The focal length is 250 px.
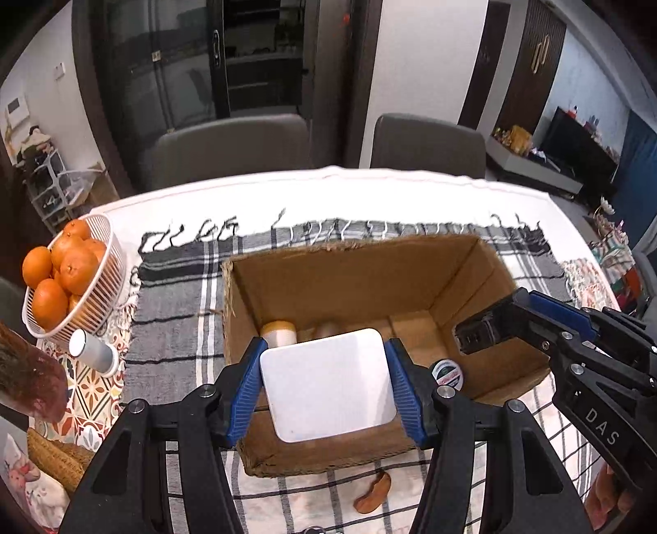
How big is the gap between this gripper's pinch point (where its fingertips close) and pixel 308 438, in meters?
0.052

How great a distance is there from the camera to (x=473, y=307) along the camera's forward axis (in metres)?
0.237

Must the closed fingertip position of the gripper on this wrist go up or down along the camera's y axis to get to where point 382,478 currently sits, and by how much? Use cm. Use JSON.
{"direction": "down", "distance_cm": 17.3}

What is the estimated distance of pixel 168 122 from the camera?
101.9cm

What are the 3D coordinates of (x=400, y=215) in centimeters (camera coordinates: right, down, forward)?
(13.8, -11.7, 44.0)

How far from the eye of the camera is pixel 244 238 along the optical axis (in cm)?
38.5

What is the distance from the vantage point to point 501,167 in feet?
6.213

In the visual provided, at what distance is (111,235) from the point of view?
282 millimetres

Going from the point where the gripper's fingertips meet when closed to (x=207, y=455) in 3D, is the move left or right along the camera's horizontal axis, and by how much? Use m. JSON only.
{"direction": "left", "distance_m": 0.031}

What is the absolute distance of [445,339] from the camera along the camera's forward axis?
0.959 ft

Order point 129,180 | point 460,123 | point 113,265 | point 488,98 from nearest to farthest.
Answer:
1. point 113,265
2. point 129,180
3. point 488,98
4. point 460,123

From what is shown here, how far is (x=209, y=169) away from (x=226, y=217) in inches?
6.66

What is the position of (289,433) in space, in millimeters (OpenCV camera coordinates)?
(-15, 63, 90)

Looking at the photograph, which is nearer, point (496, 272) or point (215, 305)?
point (496, 272)

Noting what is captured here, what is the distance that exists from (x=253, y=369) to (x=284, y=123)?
509 millimetres

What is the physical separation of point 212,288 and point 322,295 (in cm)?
18.2

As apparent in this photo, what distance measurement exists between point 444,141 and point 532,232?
1.082 ft

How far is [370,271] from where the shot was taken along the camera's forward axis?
8.66 inches

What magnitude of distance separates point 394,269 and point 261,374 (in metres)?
0.162

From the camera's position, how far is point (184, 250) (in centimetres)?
36.5

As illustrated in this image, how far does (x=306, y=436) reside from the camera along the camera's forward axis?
0.290 feet

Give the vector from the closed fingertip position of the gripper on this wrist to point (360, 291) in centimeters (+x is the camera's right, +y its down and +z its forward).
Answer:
(3.4, -2.3, 11.4)

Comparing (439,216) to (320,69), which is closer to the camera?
(439,216)

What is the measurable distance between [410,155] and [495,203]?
250 millimetres

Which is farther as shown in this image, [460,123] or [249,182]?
[460,123]

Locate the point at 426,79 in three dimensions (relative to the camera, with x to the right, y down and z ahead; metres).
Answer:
(0.534, -1.058, 0.940)

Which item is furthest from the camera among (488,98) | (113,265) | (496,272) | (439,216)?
(488,98)
